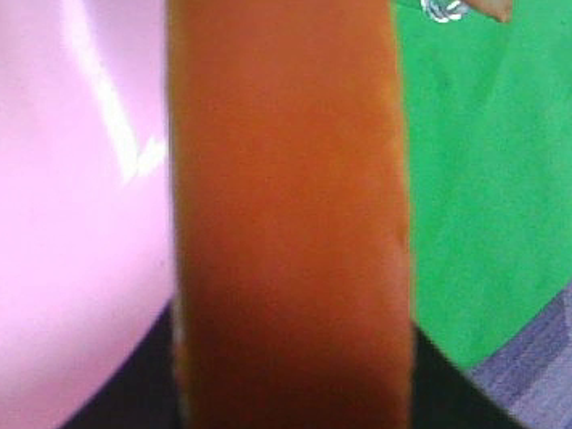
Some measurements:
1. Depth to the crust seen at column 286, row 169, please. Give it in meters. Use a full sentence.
The estimated depth of the crust seen at column 286, row 169 from the camera is 0.065 meters.
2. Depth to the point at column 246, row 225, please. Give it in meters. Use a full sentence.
The estimated depth of the point at column 246, row 225 from the camera is 0.066 meters.
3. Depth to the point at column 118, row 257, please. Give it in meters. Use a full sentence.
The estimated depth of the point at column 118, row 257 from the camera is 0.261 meters.
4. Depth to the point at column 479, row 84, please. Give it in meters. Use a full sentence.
The estimated depth of the point at column 479, row 84 from the camera is 0.368 meters.
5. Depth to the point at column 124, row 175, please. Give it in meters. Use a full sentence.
The estimated depth of the point at column 124, row 175 from the camera is 0.254 meters.
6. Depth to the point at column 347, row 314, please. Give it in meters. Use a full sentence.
The estimated depth of the point at column 347, row 314 from the camera is 0.068 meters.
